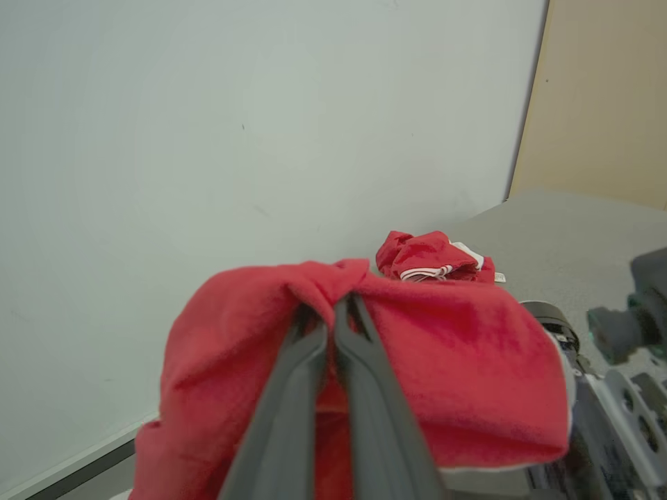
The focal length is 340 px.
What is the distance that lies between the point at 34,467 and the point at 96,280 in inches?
13.49

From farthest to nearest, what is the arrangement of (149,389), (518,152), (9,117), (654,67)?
1. (518,152)
2. (654,67)
3. (149,389)
4. (9,117)

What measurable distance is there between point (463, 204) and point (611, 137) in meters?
0.548

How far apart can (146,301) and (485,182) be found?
137.2 centimetres

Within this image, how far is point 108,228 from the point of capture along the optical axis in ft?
1.668

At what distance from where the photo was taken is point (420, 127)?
1016 millimetres

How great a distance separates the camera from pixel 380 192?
0.973 meters

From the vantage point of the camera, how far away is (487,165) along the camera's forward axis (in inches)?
55.88

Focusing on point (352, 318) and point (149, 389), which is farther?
point (149, 389)

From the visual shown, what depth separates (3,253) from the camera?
1.385 feet

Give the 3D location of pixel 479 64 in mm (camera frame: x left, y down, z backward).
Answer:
(-486, -618, -1146)

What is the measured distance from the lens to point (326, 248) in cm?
87.9

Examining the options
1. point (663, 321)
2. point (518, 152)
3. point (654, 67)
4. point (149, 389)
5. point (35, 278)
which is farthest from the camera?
point (518, 152)

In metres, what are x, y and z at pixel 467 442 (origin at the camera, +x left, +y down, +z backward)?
(-0.040, 0.057, -0.098)

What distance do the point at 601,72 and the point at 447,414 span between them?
1551 millimetres

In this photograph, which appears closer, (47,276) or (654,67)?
(47,276)

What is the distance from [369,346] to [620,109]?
5.114ft

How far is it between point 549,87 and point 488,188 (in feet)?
1.398

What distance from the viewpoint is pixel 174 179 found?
1.843ft

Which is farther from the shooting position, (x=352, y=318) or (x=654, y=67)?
(x=654, y=67)

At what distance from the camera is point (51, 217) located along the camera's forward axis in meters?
0.452

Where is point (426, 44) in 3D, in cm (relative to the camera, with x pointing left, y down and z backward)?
(-25.2, -55.5, -92.9)

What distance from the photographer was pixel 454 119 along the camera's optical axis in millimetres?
1135
